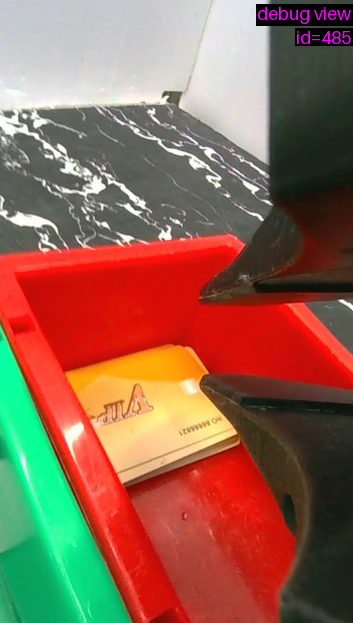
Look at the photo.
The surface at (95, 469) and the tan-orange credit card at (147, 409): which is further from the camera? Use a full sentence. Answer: Seen from the camera, of the surface at (95, 469) and the tan-orange credit card at (147, 409) the further one is the tan-orange credit card at (147, 409).
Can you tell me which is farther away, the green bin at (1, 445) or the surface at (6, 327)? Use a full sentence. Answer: In terms of distance to the camera, between the green bin at (1, 445) and the surface at (6, 327) the larger belongs to the surface at (6, 327).
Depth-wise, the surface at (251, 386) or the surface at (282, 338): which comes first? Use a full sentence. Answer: Of the surface at (251, 386) and the surface at (282, 338), the shallower in depth is the surface at (251, 386).
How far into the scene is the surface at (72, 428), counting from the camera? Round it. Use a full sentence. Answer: The surface at (72, 428) has a depth from the camera of 4 inches.
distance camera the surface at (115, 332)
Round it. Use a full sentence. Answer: The range from the camera to the surface at (115, 332) is 8 inches.
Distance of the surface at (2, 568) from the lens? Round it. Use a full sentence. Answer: The range from the camera to the surface at (2, 568) is 6 inches.
